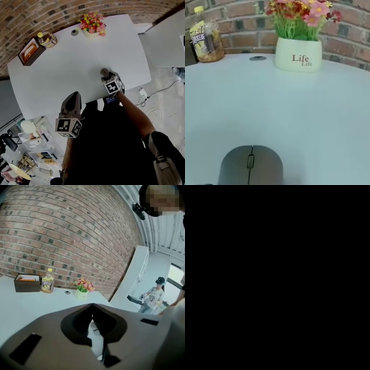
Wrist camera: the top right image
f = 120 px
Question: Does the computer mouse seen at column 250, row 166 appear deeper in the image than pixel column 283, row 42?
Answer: no

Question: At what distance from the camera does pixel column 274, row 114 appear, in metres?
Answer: 0.183

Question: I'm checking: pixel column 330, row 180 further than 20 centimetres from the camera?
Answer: no

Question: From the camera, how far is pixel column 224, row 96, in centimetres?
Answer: 22.3

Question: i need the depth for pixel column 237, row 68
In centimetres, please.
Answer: 34.7

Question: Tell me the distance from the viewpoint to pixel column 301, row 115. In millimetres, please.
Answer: 187

